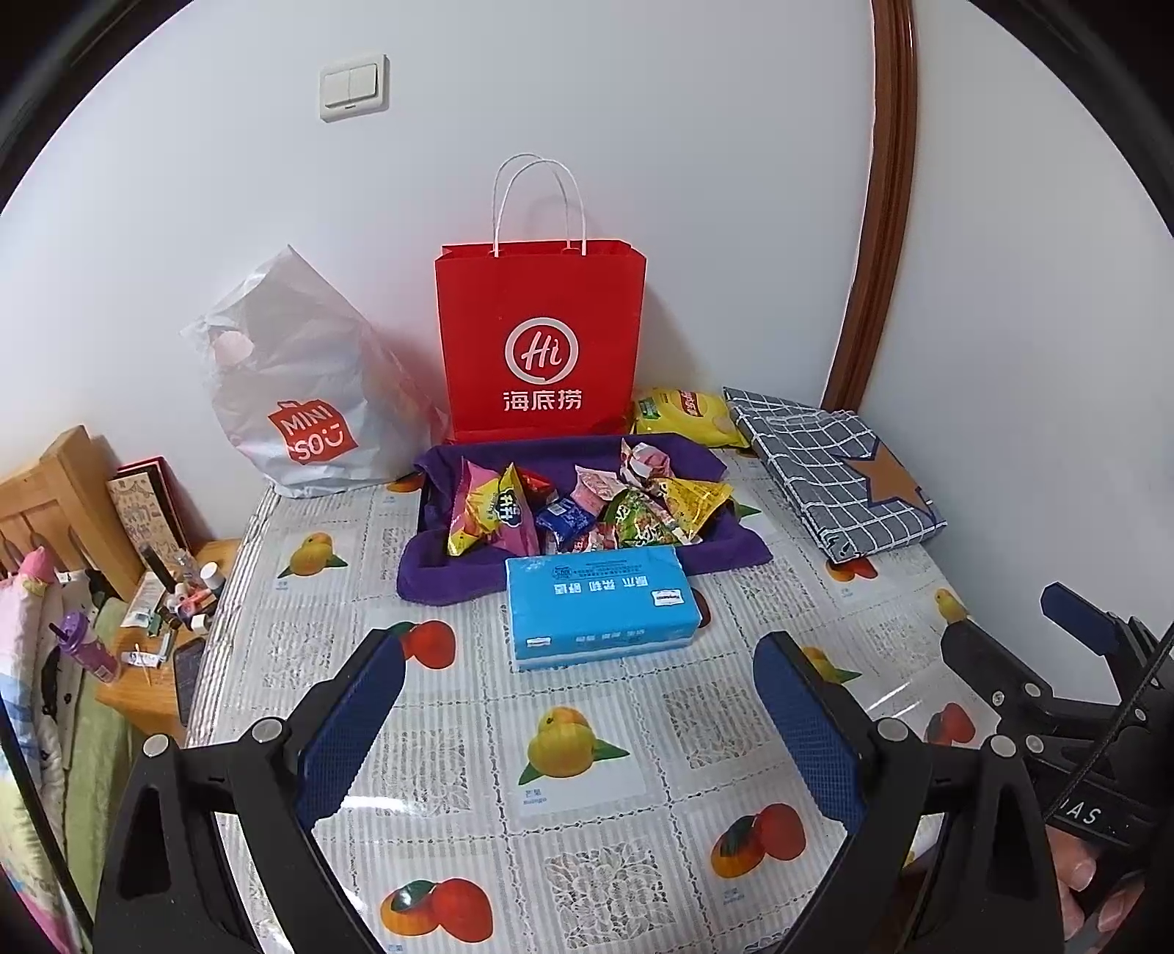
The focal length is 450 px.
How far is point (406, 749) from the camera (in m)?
0.30
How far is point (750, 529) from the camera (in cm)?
51.2
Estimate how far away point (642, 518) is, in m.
0.45
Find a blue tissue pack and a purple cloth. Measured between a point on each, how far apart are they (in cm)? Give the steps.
Blue tissue pack: at (601, 604), depth ≈ 35.8 cm
Purple cloth: at (434, 577), depth ≈ 40.2 cm
Offset in the image plane ≈ 15.3 cm
Depth offset = 40.2 - 35.8 = 4.4 cm
Distance = √(offset in the image plane² + depth offset²) = √(15.3² + 4.4²) = 15.9 cm
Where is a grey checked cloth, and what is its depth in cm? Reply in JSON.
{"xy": [805, 445], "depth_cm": 63.3}
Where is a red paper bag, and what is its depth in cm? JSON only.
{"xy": [540, 323], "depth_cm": 47.2}
